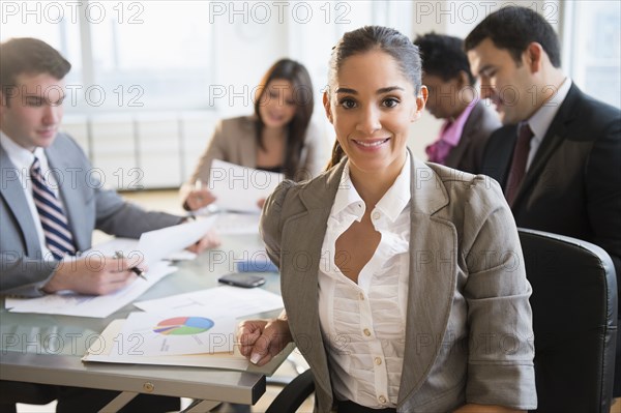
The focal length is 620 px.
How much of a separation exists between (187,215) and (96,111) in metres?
4.83

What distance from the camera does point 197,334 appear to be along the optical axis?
143cm

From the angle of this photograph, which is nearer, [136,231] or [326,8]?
[136,231]

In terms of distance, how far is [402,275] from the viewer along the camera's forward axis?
1239 mm

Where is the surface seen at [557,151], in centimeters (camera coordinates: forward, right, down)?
(182, 73, -16)

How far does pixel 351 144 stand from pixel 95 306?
2.75 ft

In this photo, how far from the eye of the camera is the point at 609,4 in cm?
259

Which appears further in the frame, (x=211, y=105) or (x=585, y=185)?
(x=211, y=105)

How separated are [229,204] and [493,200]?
1581 mm

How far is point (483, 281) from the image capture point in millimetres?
1176

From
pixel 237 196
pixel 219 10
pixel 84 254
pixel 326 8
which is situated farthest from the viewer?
pixel 219 10

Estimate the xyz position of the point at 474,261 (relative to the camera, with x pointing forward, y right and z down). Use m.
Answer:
(1.19, 0.32, 0.11)

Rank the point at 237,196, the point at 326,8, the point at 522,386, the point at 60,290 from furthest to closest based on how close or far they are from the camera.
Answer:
1. the point at 326,8
2. the point at 237,196
3. the point at 60,290
4. the point at 522,386

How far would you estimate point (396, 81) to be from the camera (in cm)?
125

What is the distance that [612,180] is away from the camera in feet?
5.50

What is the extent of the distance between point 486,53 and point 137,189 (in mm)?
5287

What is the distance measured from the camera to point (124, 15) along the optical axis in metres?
6.13

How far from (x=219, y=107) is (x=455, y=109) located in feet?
15.5

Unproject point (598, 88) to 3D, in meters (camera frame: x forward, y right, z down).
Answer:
(2.75, 1.28, -0.53)

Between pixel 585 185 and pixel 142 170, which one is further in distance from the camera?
pixel 142 170

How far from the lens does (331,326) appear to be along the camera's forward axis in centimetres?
128

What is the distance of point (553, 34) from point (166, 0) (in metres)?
5.20

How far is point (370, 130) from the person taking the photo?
4.03 ft
